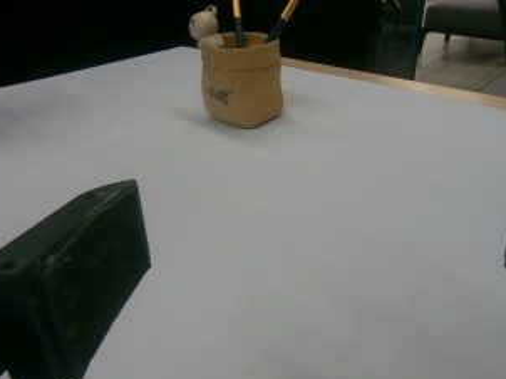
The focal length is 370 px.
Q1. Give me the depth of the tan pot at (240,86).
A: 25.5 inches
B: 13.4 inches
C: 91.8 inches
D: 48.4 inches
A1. B

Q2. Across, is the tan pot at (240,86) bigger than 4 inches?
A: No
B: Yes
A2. A

